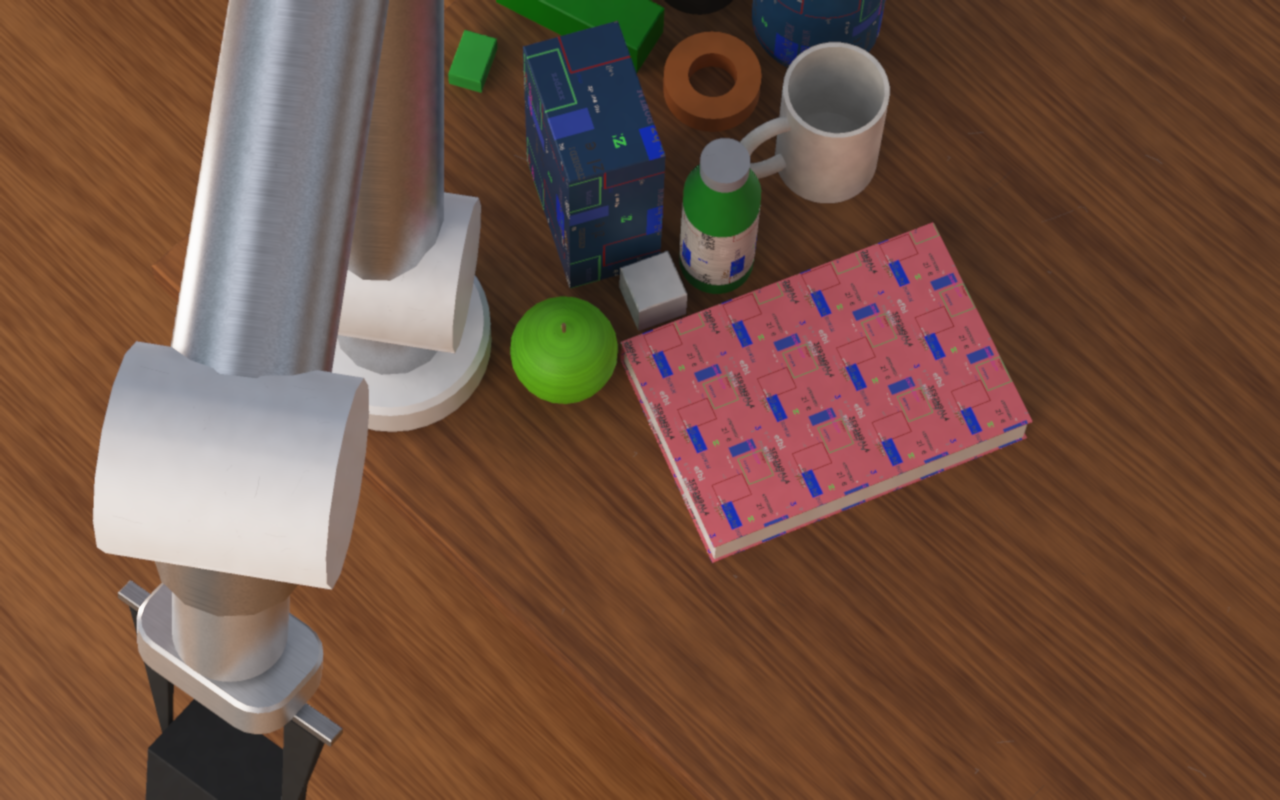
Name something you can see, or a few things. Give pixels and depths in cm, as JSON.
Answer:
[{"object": "block", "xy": [472, 61], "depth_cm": 219.5}, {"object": "cube", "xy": [653, 290], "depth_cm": 211.8}]

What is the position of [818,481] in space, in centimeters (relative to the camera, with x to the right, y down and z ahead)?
(11.0, 5.0, 207.6)

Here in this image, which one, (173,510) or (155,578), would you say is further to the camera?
(155,578)

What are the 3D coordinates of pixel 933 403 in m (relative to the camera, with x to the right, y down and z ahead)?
(0.182, 0.002, 2.097)

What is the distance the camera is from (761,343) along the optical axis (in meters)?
2.11

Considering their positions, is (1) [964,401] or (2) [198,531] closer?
(2) [198,531]

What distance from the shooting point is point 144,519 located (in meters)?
1.44

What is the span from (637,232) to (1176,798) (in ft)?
1.57

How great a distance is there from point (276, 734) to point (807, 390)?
1052 mm

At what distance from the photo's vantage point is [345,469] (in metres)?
1.46

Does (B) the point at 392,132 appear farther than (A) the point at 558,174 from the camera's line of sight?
No

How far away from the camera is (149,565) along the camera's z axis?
10.062 ft

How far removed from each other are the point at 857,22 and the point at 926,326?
202 mm

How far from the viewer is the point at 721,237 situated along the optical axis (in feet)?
6.80

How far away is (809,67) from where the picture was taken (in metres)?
2.13

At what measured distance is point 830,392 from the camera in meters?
2.10

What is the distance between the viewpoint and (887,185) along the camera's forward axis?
2184mm

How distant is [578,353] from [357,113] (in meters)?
0.58
